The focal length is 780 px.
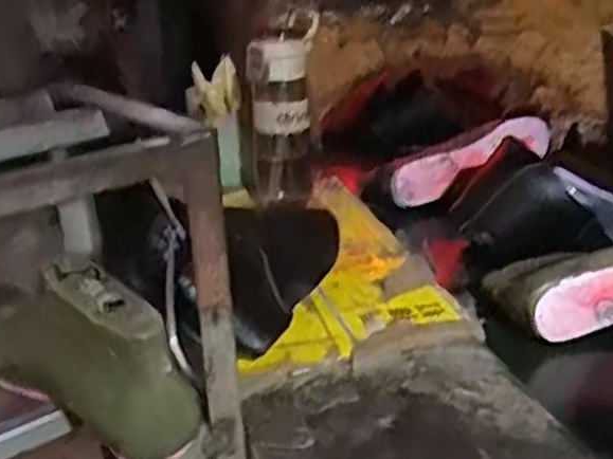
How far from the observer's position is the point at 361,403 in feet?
1.98

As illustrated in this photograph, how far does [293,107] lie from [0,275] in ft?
1.33

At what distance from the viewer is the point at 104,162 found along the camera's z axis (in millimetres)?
452

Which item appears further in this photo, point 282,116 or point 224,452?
point 282,116

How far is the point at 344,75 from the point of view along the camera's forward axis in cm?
103.6

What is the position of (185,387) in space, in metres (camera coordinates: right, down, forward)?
(-0.080, 0.105, 0.516)

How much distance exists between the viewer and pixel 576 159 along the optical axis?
3.733 feet

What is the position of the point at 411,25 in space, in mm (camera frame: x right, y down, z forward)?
(139, -271, 1035)

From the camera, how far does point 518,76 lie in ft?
3.60

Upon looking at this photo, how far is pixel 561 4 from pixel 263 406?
2.479 ft

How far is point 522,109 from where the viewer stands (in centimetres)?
110.8

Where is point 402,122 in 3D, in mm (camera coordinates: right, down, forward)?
(143, -159, 1154)

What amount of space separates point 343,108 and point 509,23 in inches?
10.11

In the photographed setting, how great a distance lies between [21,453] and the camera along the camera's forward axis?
577 mm

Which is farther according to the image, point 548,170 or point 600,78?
point 600,78

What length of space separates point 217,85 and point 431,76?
29.2cm

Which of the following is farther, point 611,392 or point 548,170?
point 548,170

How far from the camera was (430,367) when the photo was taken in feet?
2.12

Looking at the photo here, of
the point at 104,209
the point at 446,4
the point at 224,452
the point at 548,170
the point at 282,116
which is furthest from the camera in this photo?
the point at 446,4

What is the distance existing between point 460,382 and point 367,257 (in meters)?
0.24

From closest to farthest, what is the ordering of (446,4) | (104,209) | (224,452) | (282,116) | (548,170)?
(224,452), (104,209), (548,170), (282,116), (446,4)

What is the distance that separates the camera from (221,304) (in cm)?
51.8

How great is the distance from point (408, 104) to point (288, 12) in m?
0.24
